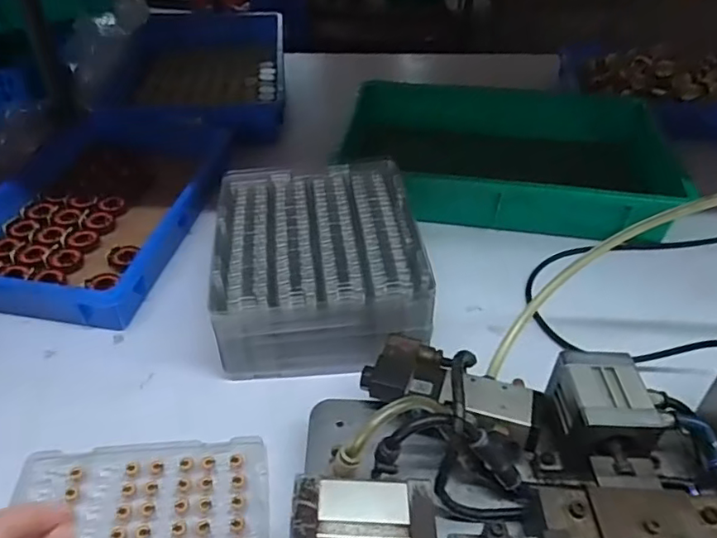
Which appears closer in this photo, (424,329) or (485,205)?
(424,329)

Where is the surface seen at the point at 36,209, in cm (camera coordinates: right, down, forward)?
(-42.5, -7.8, 70.0)

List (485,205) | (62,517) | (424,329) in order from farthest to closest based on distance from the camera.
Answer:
(485,205)
(424,329)
(62,517)

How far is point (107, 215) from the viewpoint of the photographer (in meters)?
0.70

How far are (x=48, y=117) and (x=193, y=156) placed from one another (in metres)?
0.27

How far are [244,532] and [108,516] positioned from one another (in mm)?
109

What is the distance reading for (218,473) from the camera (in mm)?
452

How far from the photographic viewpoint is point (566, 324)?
601 millimetres

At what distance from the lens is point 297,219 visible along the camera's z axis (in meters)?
0.58

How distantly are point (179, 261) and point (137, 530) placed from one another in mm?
339

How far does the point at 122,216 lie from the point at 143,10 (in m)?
0.61

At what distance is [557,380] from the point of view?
42.8 cm

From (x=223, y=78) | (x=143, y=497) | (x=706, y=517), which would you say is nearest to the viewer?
(x=706, y=517)

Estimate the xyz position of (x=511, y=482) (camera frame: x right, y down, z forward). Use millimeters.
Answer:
(106, 150, 394)

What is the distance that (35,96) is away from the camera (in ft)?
2.90

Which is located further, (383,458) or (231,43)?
(231,43)

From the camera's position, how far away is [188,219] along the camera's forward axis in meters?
0.70

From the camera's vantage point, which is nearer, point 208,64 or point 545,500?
point 545,500

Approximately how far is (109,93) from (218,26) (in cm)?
45.9

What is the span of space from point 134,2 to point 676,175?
101.3 cm

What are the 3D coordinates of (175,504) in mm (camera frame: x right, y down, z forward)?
(-146, 187, 430)

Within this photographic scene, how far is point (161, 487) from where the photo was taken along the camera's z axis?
440 mm

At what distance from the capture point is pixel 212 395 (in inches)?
20.48
